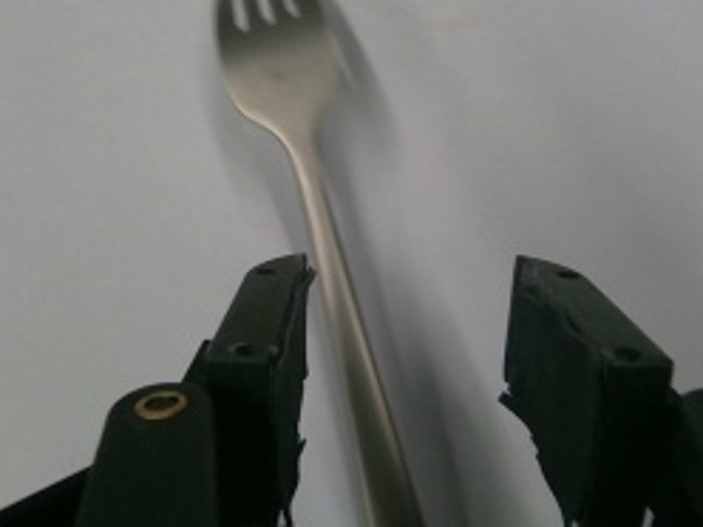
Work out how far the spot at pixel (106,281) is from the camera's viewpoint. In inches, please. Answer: 5.5 inches
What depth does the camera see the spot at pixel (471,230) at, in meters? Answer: 0.135 meters
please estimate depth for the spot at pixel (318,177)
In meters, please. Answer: 0.135 meters
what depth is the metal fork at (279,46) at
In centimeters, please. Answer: 14.3 centimeters
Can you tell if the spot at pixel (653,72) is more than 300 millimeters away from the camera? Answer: nope
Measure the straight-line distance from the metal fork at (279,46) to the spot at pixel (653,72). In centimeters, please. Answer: 8.6 centimeters
